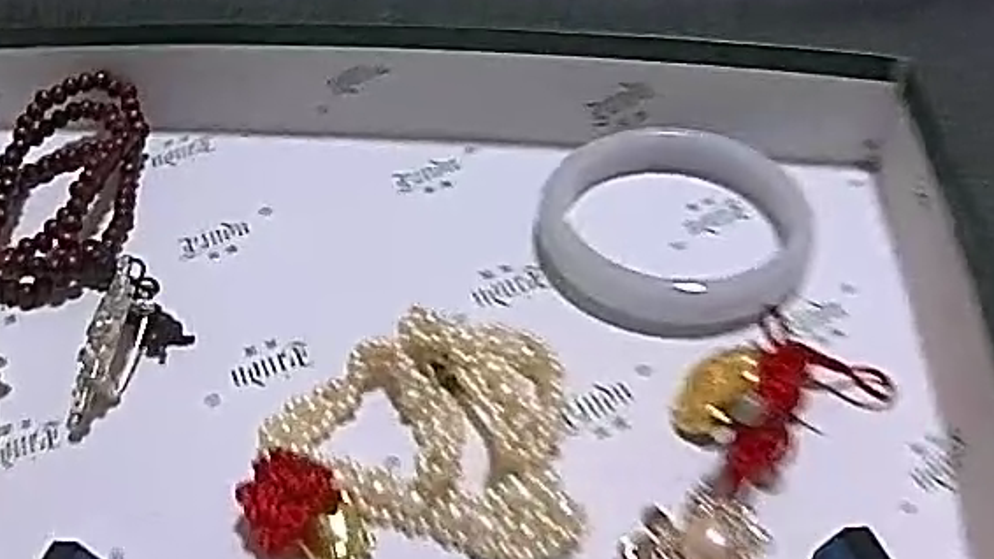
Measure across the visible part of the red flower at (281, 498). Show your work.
Physical size: about 2.1 cm
Edges: (248, 540), (315, 458)
Size in pixels = sqrt((315 - 248)^2 + (540 - 458)^2) = 106 px
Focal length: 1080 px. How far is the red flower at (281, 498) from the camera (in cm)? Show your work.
Distance from the camera = focal length * physical size / size in pixels = 1080 * 2.1 / 106 = 21.4 cm
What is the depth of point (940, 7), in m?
0.387
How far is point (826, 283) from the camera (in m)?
0.253
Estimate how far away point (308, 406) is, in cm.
22.9
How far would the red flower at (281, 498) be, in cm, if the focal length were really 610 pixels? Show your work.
Distance from the camera = focal length * physical size / size in pixels = 610 * 2.1 / 106 = 12.1 cm
